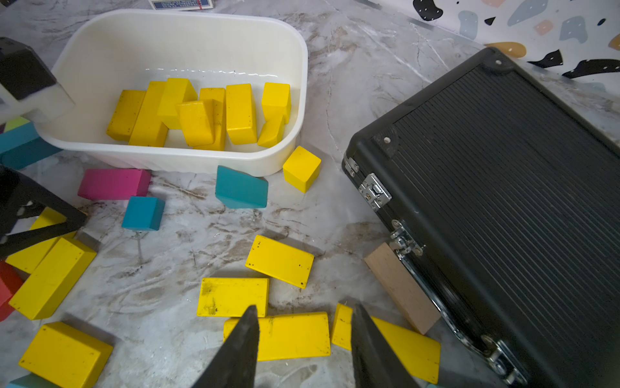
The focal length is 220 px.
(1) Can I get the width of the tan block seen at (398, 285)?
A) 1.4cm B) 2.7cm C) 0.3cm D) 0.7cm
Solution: B
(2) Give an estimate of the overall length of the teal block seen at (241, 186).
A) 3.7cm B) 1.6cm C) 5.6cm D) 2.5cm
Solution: C
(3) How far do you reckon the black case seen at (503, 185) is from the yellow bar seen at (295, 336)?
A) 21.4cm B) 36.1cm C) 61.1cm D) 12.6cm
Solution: A
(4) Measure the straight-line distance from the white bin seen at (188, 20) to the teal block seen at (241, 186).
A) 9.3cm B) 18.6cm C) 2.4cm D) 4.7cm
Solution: B
